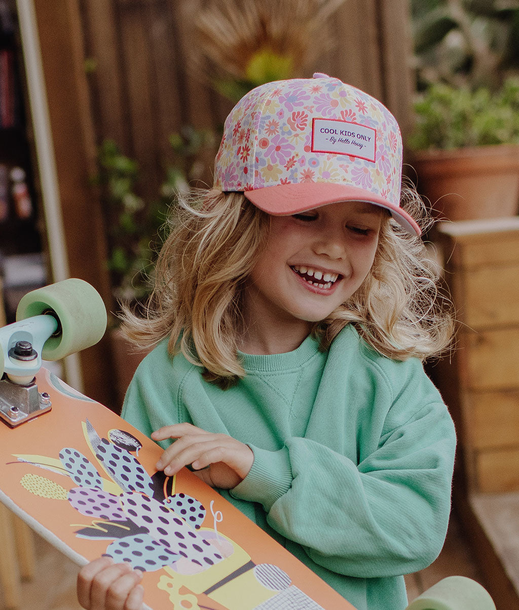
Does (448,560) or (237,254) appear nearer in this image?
(237,254)

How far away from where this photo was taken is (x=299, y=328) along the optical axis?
107 centimetres

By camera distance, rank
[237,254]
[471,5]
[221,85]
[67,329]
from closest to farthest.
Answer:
[67,329] < [237,254] < [221,85] < [471,5]

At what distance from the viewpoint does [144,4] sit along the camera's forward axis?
2865 millimetres

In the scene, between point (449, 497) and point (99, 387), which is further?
point (99, 387)

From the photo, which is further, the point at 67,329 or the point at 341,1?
the point at 341,1

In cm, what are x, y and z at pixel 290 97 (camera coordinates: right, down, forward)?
(4, -29, 92)

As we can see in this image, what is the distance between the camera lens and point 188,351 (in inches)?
41.1

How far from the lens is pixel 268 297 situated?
1062 mm

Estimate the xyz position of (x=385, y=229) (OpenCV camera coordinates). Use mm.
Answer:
(206, -124, 1058)

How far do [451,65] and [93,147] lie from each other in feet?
10.3

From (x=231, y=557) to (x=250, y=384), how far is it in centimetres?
28

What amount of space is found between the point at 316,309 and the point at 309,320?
38 mm

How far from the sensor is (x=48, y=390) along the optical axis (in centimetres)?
89

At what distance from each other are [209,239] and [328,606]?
0.56m

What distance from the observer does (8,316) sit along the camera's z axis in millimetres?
2551

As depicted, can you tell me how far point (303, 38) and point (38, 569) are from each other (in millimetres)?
2148

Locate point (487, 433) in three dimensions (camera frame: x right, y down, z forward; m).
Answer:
(0.73, 0.41, 2.08)

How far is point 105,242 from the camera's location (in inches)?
119

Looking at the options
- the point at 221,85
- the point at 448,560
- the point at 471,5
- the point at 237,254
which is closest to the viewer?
the point at 237,254

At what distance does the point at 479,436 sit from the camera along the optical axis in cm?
207

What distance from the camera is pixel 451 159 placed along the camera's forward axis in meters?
2.22

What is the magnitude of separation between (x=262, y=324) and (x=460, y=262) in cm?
114
